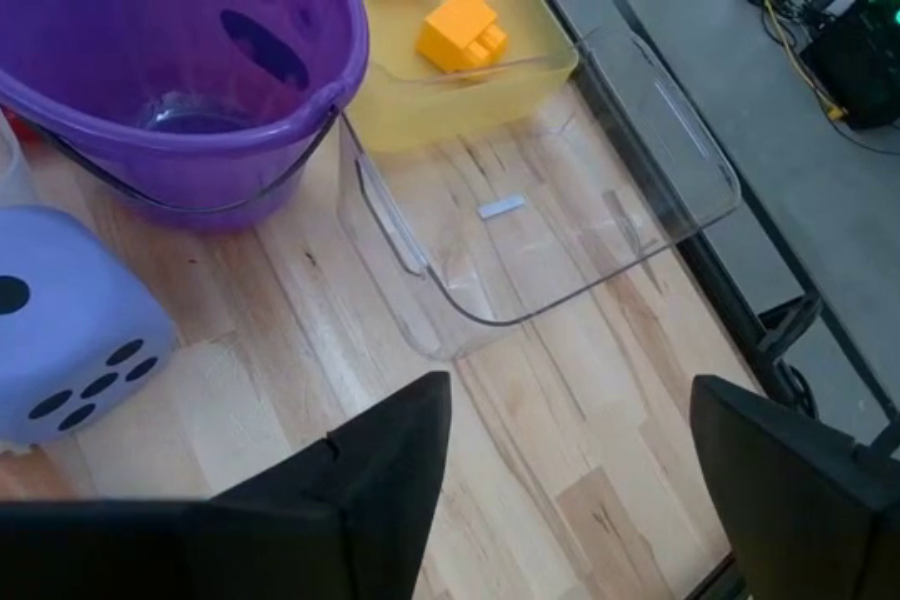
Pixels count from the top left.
Input: Estimate how far the purple die sits to the left or right of the gripper tips.
Output: 7.7 inches to the left
Input: Along the approach vector, what's the offset from the TCP to the purple die?
Output: Around 4.4 inches
